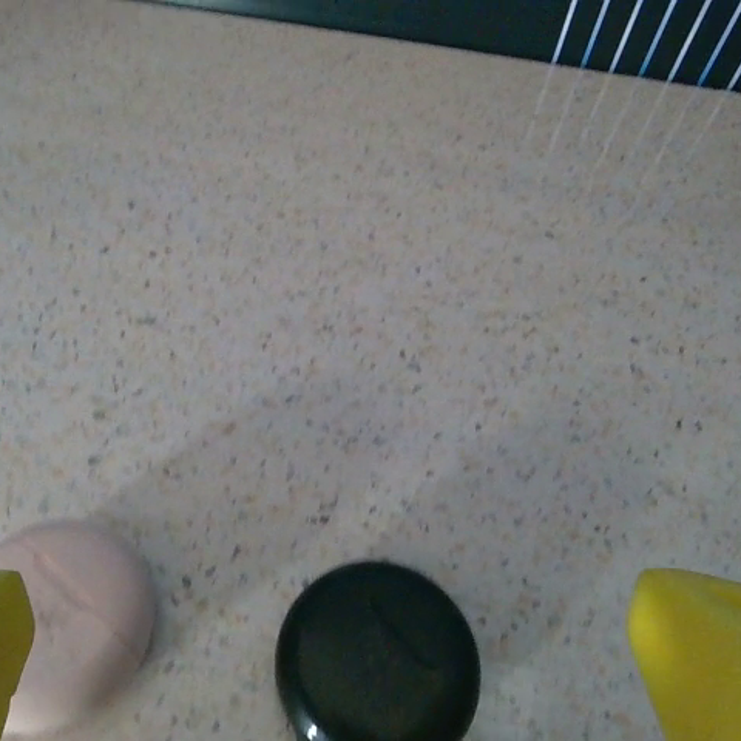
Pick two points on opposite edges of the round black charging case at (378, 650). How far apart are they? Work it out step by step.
Actual size ≈ 4.8 cm
Endpoints: (277, 650), (477, 650)
Apparent size = 477 - 277 = 200 px
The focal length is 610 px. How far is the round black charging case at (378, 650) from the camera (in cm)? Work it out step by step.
Depth = focal length · actual size / apparent size = 610 · 4.8 / 200 = 14.6 cm
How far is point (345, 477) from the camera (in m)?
0.19
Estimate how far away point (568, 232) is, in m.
0.28
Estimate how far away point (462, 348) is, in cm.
22.9
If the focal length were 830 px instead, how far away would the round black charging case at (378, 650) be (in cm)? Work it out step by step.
Depth = focal length · actual size / apparent size = 830 · 4.8 / 200 = 19.9 cm
